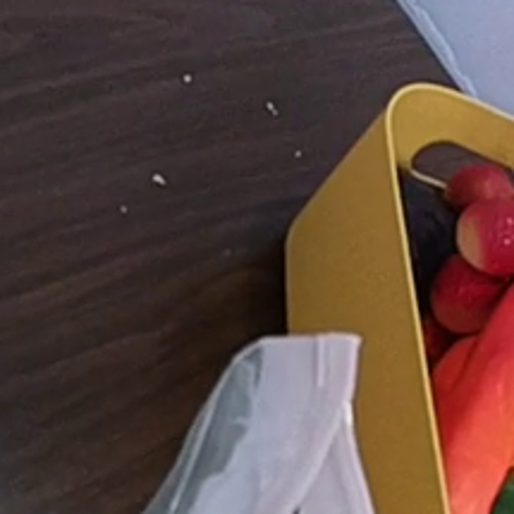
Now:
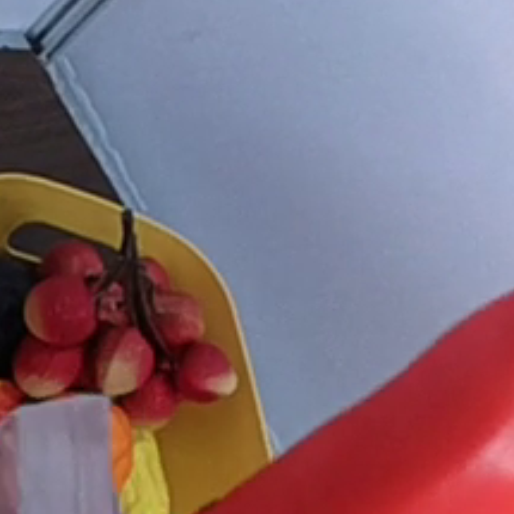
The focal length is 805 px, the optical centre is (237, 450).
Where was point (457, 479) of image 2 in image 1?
moved
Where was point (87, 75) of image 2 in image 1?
out of view
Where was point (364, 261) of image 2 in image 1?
out of view
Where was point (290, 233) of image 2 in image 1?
out of view
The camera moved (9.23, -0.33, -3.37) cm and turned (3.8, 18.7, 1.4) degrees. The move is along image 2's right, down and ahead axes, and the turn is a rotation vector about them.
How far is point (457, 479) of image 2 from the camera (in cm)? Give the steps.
Match in image 1: it moved, so can't triangulate
Estimated depth ≈ 10.3 cm
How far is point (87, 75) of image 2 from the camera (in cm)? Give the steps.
Match in image 1: out of view, so can't triangulate
Estimated depth ≈ 70.5 cm
